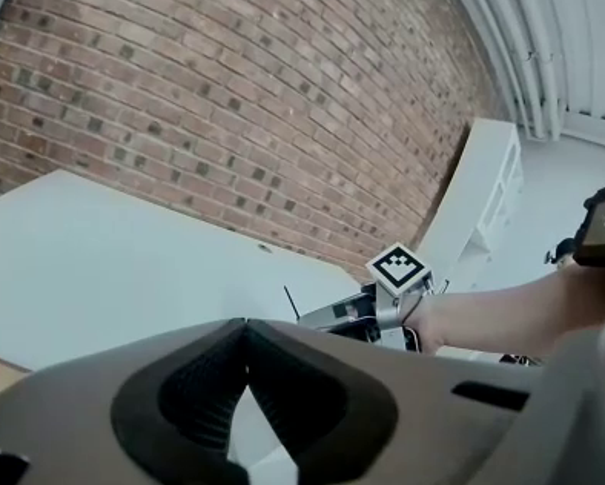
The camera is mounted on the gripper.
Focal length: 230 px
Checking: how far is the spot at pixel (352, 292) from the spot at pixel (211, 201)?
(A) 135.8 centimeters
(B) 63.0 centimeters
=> B
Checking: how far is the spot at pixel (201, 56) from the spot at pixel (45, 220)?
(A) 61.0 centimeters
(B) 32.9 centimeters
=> A
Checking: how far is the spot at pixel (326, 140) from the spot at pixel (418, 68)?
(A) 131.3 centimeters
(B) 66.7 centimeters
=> B
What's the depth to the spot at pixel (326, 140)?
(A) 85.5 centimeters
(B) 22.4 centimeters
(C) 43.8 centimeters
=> A
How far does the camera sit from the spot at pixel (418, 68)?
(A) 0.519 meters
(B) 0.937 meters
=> B
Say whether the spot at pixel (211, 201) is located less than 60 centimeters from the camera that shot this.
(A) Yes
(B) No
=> B
